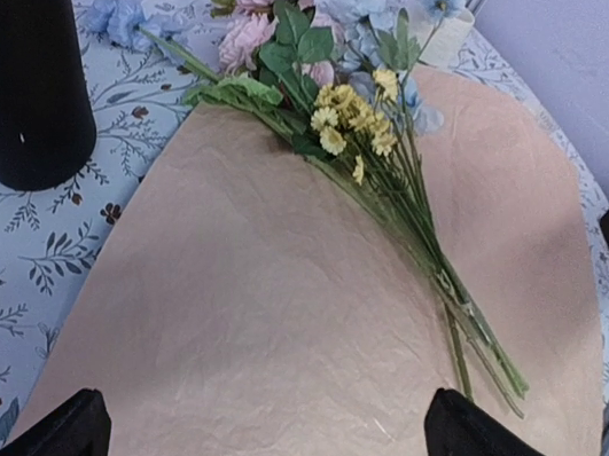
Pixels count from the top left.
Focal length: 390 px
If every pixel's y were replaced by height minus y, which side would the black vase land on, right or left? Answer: left
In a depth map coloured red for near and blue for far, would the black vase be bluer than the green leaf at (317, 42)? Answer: no
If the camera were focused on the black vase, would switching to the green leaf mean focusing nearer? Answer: no
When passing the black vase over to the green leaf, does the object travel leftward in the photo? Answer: no
